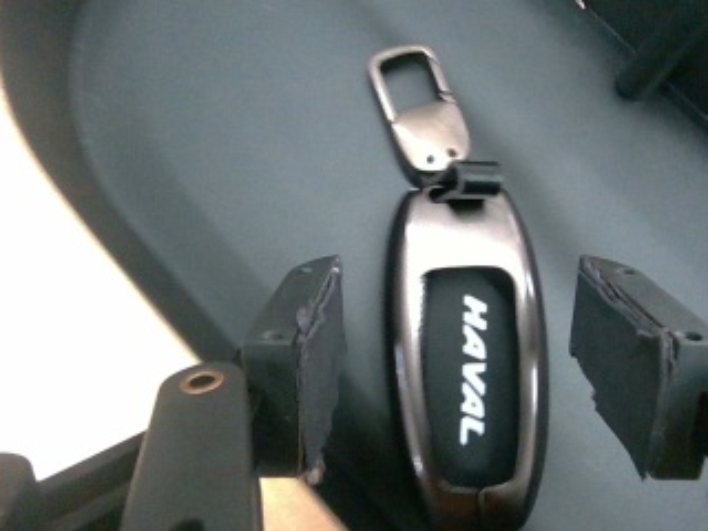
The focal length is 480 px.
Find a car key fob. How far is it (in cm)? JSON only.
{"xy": [465, 313], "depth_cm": 10.5}
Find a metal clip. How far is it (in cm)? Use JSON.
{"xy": [430, 129], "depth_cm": 14.5}
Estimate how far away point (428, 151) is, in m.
0.144
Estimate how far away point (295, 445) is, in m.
0.070
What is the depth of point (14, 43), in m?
0.129
